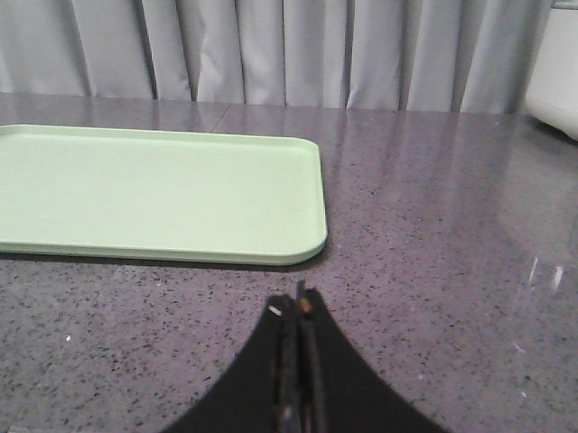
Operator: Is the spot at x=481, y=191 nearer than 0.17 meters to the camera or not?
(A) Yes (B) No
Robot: B
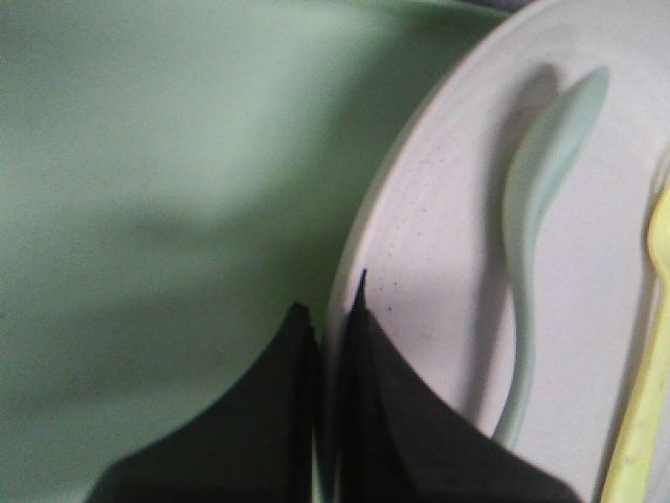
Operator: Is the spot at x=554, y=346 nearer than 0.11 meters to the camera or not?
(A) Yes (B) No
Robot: B
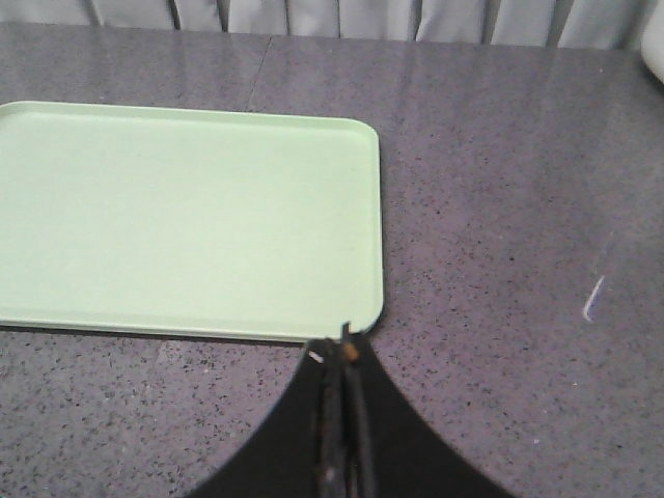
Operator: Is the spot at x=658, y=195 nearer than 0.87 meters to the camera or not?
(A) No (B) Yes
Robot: B
